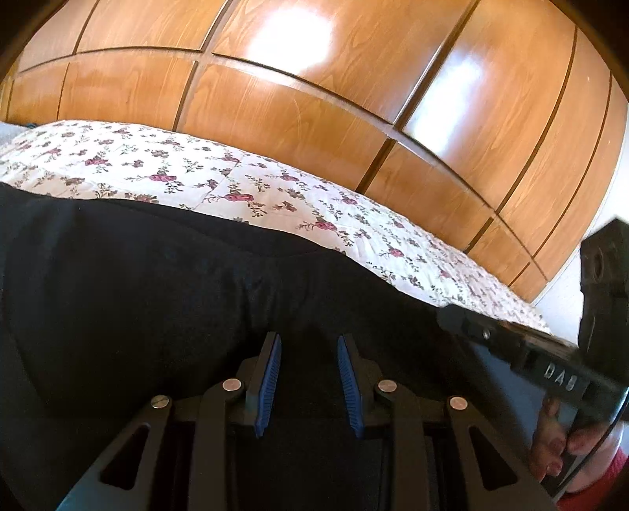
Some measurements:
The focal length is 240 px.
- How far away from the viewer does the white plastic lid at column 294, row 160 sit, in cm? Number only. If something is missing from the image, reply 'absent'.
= absent
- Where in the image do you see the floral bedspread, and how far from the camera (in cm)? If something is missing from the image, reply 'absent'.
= column 236, row 185, 24.8 cm
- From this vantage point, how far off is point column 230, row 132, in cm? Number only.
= 36.7
